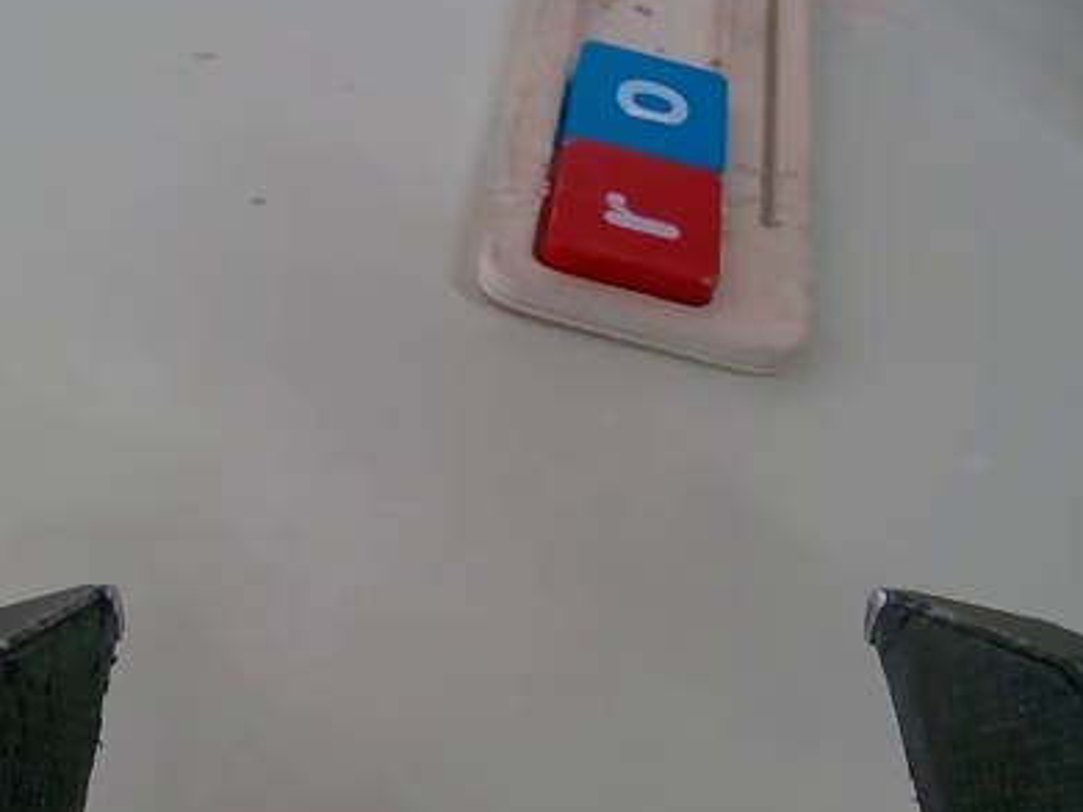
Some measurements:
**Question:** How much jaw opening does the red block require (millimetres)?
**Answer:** 32

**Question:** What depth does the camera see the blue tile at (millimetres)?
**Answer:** 210

